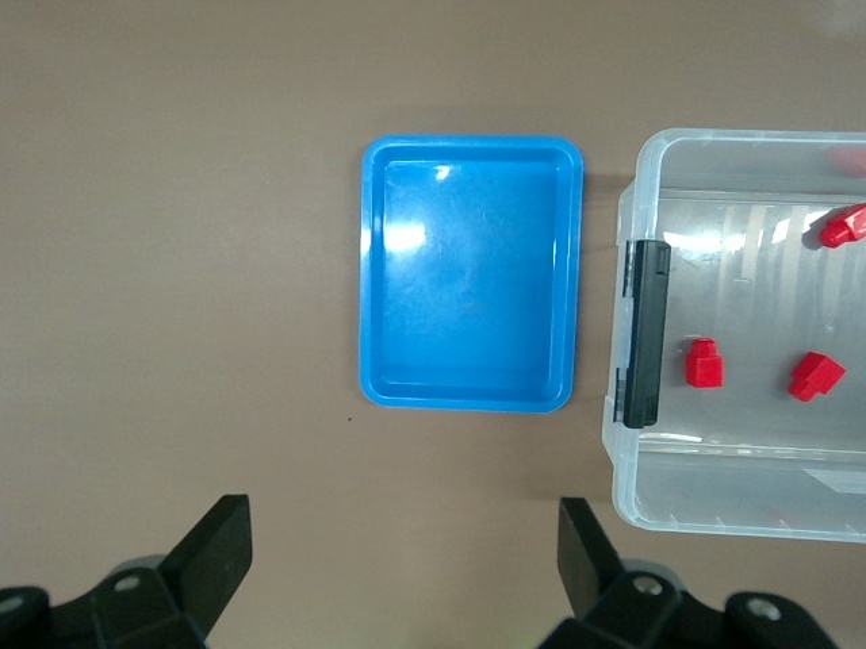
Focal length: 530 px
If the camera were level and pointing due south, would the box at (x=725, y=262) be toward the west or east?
West

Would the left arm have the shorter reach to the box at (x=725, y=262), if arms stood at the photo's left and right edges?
No

